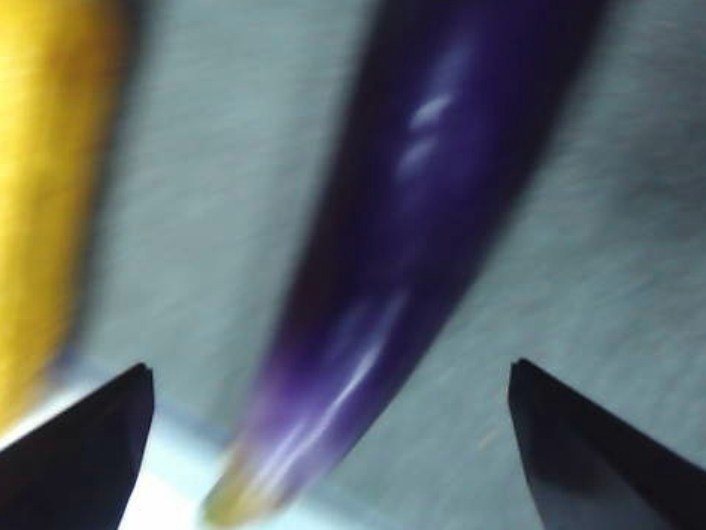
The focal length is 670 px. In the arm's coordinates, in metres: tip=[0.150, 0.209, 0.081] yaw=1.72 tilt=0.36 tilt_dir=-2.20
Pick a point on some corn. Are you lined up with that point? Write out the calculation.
Corn: pixel (12, 38)
Where the gripper would land: (377, 325)
Error right in the image ≈ -0.091 m
Error up in the image ≈ 0.068 m
Image right, in the arm's axes = (cos(yaw), sin(yaw)) = (cos(1.72), sin(1.72)) = (-0.149, 0.989)
Image up, in the arm's axes = (-sin(yaw), cos(yaw)) = (-0.989, -0.149)
Move = error right × image right + error up × image up = -0.091 × (-0.149, 0.989) + 0.068 × (-0.989, -0.149) = (-0.054, -0.100) m
Target = tip + move = (0.150, 0.209) + (-0.054, -0.100) = (0.096, 0.109) m
Length of the move = √((-0.054)² + (-0.100)²) = 0.114 m
Lined up (within 0.02 m)? 0.114 ≥ 0.02, so no
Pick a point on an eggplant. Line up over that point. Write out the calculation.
Eggplant: pixel (493, 3)
Where the gripper would land: (377, 325)
Error right in the image ≈ 0.024 m
Error up in the image ≈ 0.074 m
Image right, in the arm's axes = (cos(yaw), sin(yaw)) = (cos(1.72), sin(1.72)) = (-0.149, 0.989)
Image up, in the arm's axes = (-sin(yaw), cos(yaw)) = (-0.989, -0.149)
Move = error right × image right + error up × image up = 0.024 × (-0.149, 0.989) + 0.074 × (-0.989, -0.149) = (-0.077, 0.013) m
Target = tip + move = (0.150, 0.209) + (-0.077, 0.013) = (0.073, 0.222) m
Length of the move = √((-0.077)² + 0.013²) = 0.078 m
Already lined up (within 0.02 m)? 0.078 ≥ 0.02, so no
